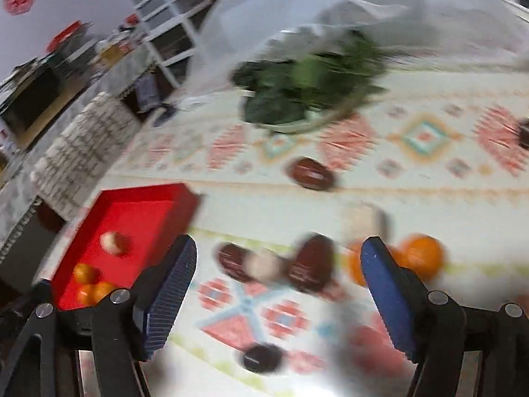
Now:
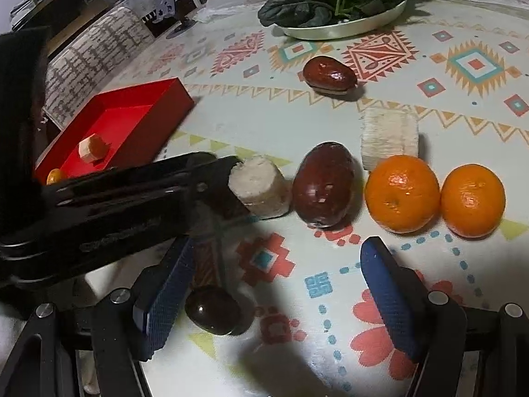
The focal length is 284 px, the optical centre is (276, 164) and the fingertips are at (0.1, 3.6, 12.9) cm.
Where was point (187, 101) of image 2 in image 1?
[193, 199]
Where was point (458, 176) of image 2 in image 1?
[409, 244]
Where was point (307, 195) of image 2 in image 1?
[306, 278]
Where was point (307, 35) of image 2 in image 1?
[284, 129]
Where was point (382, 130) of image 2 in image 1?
[355, 223]
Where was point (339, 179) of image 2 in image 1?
[327, 266]
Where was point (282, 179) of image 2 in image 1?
[285, 263]
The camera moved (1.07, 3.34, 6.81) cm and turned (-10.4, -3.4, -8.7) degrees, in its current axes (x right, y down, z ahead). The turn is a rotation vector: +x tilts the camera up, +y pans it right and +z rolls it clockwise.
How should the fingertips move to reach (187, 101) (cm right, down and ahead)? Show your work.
In image 1: (193, 199)
Lens distortion: too large to triangulate
Depth by eye ~ 28.2 cm
Right of the camera ~ -9.4 cm
Down from the camera ~ -6.6 cm
Offset = (right, down, depth) - fingertips = (-9.4, -6.6, 28.2) - (0.1, 3.6, 12.9) = (-9.5, -10.2, 15.3) cm
Is that point where the fingertips would close? no
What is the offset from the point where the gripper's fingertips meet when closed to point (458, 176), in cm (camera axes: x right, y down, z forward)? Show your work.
In image 1: (409, 244)
Lens distortion: too large to triangulate
Depth by eye ~ 11.2 cm
Right of the camera ~ 8.4 cm
Down from the camera ~ 0.5 cm
Offset = (right, down, depth) - fingertips = (8.4, 0.5, 11.2) - (0.1, 3.6, 12.9) = (8.3, -3.1, -1.7) cm
Is that point where the fingertips would close? no
